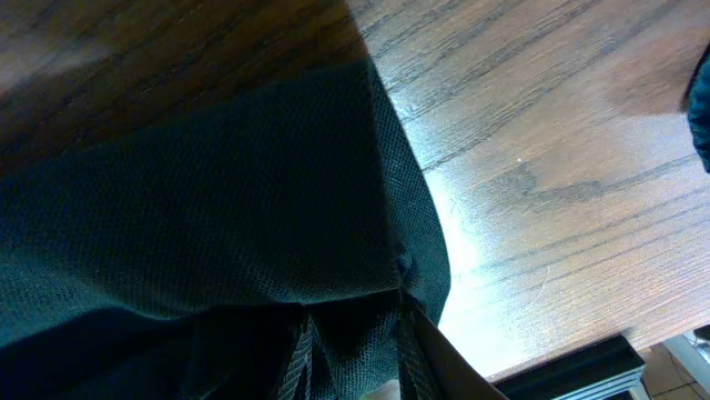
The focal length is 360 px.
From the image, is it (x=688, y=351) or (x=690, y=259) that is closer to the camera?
(x=690, y=259)

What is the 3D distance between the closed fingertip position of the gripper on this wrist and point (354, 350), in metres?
0.006

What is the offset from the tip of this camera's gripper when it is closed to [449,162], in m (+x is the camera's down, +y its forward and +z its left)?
(-0.044, 0.002, -0.026)

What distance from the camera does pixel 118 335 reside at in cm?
9.7

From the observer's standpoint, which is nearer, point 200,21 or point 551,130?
point 200,21

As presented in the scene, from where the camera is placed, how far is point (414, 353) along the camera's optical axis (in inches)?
2.72

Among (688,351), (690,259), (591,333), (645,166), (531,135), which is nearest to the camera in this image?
(531,135)

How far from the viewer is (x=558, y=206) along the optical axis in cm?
12.1

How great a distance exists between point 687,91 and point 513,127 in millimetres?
51

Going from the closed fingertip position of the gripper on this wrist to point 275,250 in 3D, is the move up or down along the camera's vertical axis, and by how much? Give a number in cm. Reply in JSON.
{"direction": "up", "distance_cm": 2.4}

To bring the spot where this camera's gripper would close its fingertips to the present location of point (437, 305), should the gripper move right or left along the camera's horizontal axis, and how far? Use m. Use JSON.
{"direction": "right", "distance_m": 0.031}

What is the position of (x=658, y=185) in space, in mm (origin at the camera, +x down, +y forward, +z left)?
(-5, 125, -108)

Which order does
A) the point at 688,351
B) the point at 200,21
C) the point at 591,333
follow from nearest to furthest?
the point at 200,21
the point at 591,333
the point at 688,351

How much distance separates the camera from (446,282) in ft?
0.410

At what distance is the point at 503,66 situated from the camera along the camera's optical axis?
0.263ft

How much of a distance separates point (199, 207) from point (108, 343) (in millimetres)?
60

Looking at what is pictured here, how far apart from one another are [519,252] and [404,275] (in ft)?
0.188

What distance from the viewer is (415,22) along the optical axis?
7.0 cm

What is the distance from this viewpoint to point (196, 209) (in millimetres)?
70

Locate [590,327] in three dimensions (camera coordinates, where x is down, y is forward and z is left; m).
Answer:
(0.076, 0.210, -0.141)

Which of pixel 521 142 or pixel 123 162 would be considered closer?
pixel 123 162

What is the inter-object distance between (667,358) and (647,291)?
3.110 meters

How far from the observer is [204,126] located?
0.066m

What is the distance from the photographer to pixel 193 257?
74 mm

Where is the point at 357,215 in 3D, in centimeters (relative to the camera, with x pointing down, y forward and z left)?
(0.3, 7.6, -0.1)

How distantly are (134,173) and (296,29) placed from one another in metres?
0.040

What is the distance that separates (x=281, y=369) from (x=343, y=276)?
0.023 m
